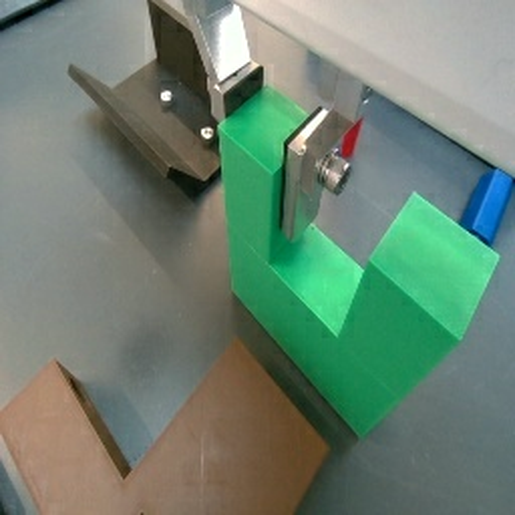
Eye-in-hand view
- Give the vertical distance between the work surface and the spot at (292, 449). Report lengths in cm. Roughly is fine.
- 3 centimetres.
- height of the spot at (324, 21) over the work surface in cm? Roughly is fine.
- 14 centimetres.
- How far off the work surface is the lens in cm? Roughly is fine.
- 18 centimetres.
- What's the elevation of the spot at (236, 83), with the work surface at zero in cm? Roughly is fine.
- 10 centimetres.
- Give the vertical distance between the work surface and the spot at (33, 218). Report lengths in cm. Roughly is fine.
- 0 centimetres.
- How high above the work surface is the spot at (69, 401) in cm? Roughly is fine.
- 3 centimetres.
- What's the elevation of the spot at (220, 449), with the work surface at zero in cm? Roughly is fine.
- 3 centimetres.
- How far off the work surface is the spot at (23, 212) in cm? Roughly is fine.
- 0 centimetres.
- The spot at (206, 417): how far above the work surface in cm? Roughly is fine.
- 3 centimetres.
